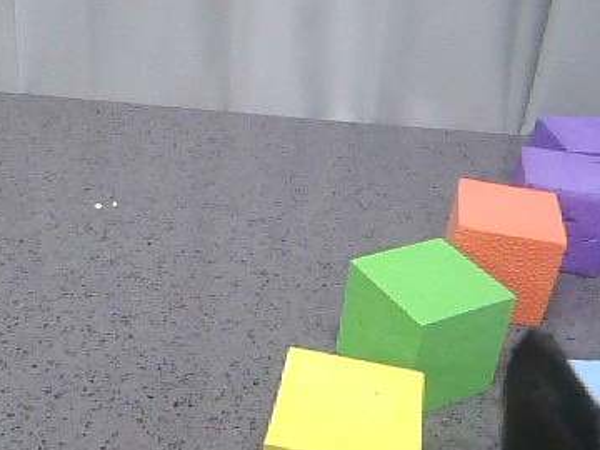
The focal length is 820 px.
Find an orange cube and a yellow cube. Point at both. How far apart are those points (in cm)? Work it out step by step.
Orange cube: at (509, 227), depth ~ 46.3 cm
Yellow cube: at (342, 449), depth ~ 31.1 cm
Gap in the image plane ~ 14.1 cm
Depth gap = 46.3 - 31.1 = 15.2 cm
Distance = sqrt(gap in the image plane**2 + depth gap**2) = sqrt(14.1**2 + 15.2**2) = 20.7 cm
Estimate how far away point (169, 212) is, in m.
0.57
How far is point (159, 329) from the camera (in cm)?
46.1
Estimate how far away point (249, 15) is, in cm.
68.2
